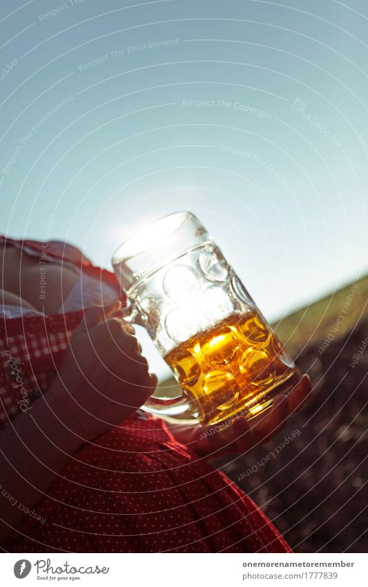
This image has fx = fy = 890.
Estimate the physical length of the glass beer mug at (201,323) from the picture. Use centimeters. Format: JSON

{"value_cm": 19.0}

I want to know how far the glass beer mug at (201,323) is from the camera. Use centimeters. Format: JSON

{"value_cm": 77.3}

